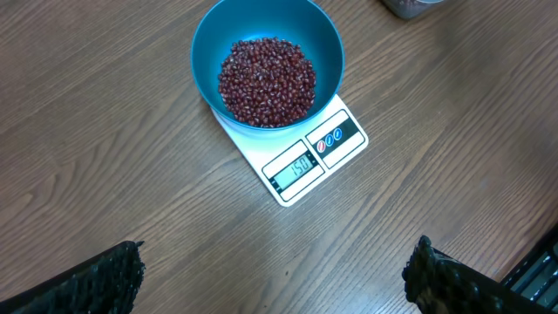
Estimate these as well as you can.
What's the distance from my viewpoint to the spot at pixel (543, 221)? 402 mm from the camera.
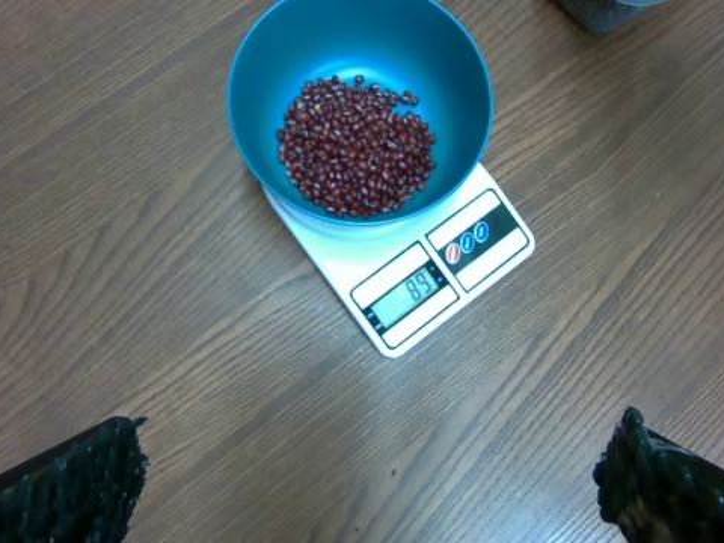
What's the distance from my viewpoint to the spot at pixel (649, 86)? 427 mm from the camera.
